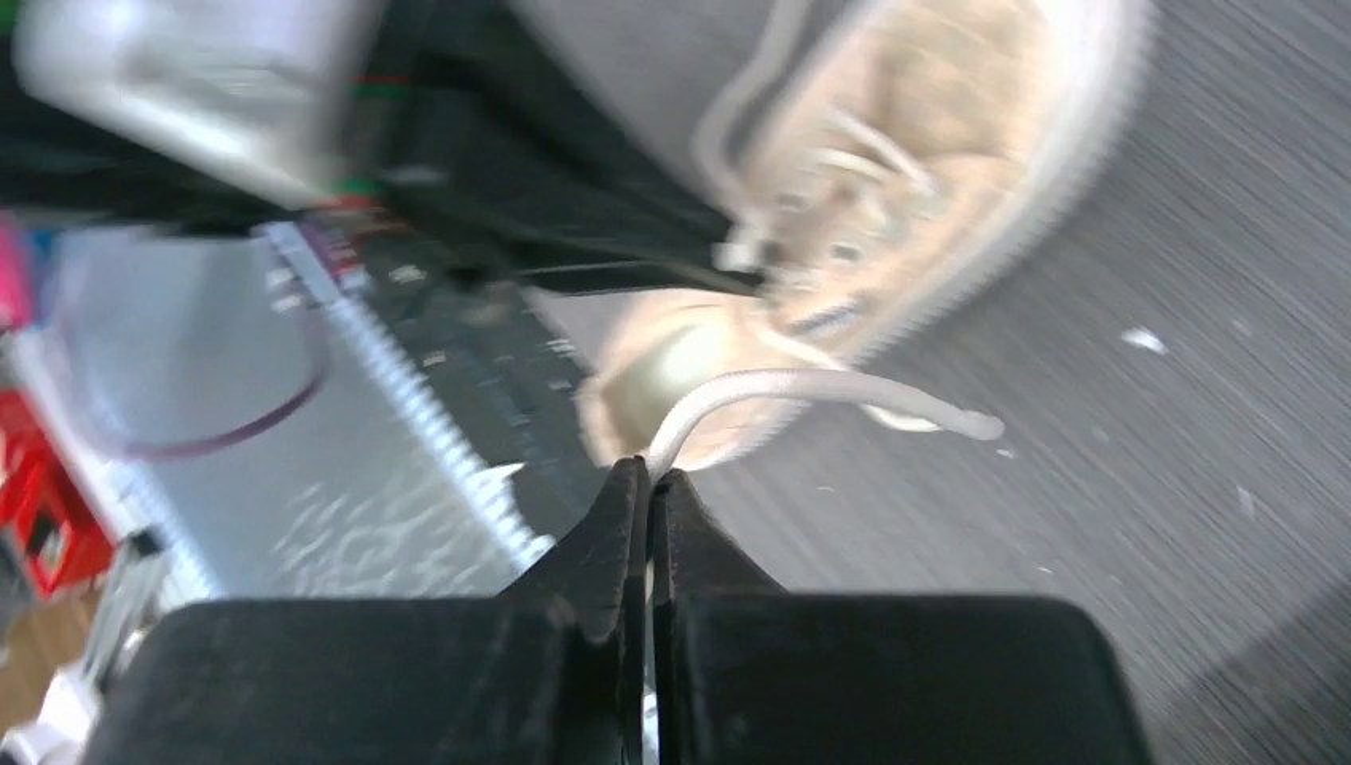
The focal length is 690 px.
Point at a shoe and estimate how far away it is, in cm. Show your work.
Location: (940, 126)
Edge pixels: (779, 95), (931, 319)
Size in pixels = sqrt((931 - 779)^2 + (319 - 95)^2) = 271 px
Physical size: about 10.0 cm
Distance = focal length * physical size / size in pixels = 690 * 10.0 / 271 = 25.5 cm
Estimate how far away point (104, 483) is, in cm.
71.1
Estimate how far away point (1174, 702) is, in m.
0.260
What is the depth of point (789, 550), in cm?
33.1
